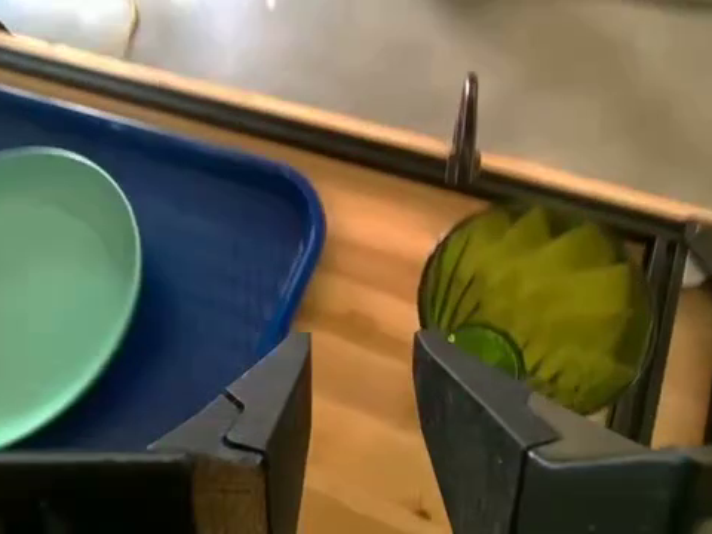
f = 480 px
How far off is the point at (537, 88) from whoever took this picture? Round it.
Around 148 cm.
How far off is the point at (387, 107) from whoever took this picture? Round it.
Around 150 cm.
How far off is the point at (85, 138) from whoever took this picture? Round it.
Around 44 cm.
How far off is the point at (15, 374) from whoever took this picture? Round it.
Around 36 cm.
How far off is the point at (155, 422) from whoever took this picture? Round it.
Around 35 cm.
